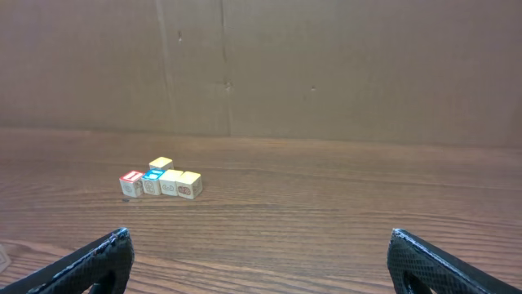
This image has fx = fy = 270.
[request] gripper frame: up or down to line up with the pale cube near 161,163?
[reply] Down
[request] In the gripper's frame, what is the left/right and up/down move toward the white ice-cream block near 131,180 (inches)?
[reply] Left 8.1 inches, then down 6.1 inches
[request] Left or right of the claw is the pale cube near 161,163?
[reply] Left
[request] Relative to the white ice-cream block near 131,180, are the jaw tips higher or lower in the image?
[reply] Lower
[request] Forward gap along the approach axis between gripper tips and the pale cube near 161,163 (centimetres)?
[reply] 34.4 centimetres
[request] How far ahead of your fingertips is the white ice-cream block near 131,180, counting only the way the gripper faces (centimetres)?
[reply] 29.0 centimetres
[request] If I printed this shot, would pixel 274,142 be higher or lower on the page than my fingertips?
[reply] Higher
